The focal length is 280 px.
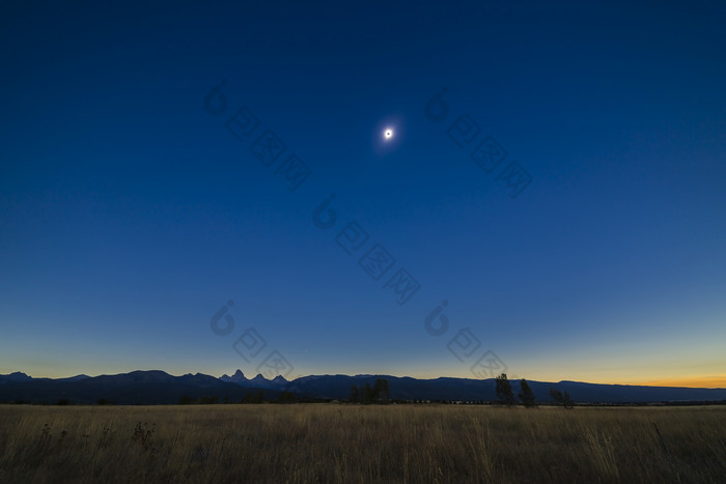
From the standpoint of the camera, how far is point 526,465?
503 cm

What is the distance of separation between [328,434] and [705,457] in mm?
8390

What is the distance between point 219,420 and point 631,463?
15245 mm

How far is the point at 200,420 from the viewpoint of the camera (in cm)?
1373

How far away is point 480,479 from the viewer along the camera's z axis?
4.47m

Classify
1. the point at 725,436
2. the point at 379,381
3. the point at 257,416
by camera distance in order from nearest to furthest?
the point at 725,436
the point at 257,416
the point at 379,381

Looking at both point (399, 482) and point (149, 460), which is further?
point (149, 460)

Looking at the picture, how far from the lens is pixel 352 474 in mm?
4633

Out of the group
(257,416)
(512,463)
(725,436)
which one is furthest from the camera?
(257,416)

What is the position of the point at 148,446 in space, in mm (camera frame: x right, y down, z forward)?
(-4805, 4584, 6328)

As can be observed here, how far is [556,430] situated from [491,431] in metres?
1.86

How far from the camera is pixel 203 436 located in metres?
8.00

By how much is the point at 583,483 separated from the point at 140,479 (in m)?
6.67

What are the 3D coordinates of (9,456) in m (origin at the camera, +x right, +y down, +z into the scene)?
(-6.34, 3.86, 5.07)

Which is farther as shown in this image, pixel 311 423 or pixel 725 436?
pixel 311 423

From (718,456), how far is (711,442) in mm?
2539

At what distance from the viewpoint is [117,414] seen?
16.6 meters

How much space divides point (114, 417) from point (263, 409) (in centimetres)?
916

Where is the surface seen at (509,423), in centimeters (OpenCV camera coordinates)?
(562, 695, 1080)

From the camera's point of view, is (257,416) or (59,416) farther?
(257,416)

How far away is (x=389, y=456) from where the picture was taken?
5914 millimetres

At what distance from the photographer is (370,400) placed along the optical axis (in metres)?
57.8

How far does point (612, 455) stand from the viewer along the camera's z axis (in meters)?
4.68
